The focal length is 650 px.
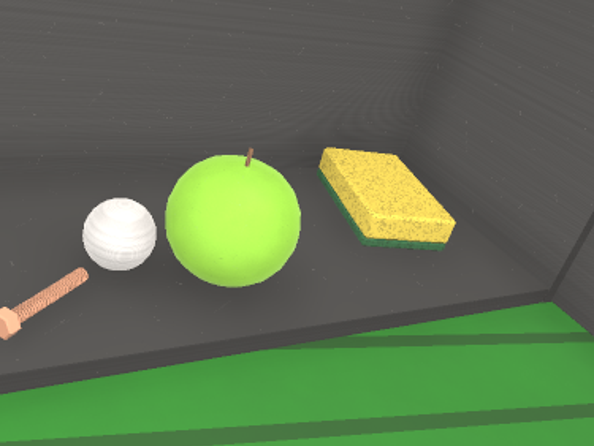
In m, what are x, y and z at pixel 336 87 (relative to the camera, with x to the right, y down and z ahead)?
(0.031, -0.106, 0.503)

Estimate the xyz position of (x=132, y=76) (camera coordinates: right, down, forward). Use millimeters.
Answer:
(-108, -97, 412)

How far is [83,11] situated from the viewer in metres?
0.372

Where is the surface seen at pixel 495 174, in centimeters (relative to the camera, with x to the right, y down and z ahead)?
(14.8, -3.7, 50.1)

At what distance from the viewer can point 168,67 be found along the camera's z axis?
0.421 metres

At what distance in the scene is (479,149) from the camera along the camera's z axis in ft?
1.678

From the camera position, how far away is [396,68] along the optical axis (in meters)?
0.523

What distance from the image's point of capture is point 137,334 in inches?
12.51

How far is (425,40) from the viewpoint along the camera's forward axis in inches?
20.48

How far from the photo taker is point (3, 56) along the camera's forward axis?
14.29 inches

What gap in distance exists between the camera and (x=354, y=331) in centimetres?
38.5

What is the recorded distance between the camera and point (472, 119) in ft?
1.687
